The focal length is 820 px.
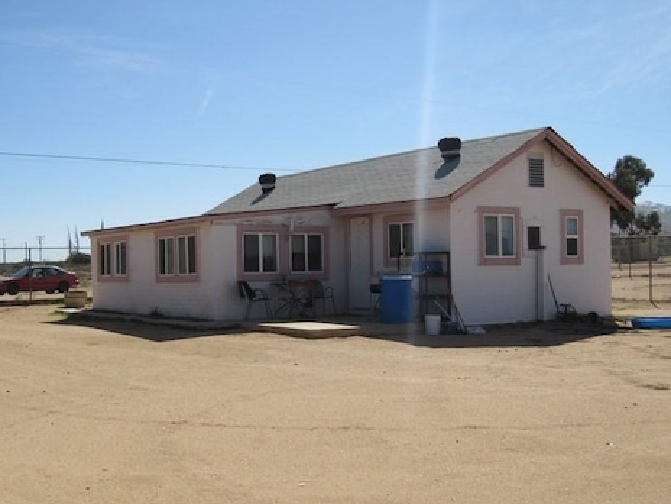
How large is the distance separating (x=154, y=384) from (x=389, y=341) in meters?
6.26

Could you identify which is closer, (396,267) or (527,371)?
(527,371)

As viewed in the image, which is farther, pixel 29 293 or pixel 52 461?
pixel 29 293

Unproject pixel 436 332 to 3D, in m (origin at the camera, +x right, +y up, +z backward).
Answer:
(2.20, -1.76, -17.89)

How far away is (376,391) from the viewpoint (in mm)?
10696

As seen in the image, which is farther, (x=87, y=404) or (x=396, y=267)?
(x=396, y=267)

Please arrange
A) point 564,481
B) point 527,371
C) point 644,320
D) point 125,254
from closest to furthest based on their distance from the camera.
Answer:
point 564,481, point 527,371, point 644,320, point 125,254

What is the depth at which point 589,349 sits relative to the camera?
50.6ft

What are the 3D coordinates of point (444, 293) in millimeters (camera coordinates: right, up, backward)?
(2595, -982, -19456)

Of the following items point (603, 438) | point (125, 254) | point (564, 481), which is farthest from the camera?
point (125, 254)

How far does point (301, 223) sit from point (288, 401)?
11987 millimetres

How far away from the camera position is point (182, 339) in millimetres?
17326

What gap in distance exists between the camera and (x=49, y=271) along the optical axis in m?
37.7

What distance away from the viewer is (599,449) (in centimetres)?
750

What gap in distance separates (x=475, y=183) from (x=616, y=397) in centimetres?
967

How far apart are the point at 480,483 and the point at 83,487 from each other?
321 cm

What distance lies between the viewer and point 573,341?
16945 millimetres

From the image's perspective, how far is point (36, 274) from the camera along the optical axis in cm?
3715

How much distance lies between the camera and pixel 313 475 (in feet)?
22.5

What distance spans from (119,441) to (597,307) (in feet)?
55.9

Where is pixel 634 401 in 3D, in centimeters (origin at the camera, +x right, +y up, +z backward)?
(360, -180, -977)

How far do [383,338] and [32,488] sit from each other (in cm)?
1113

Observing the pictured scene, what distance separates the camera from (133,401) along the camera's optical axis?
10.2 metres
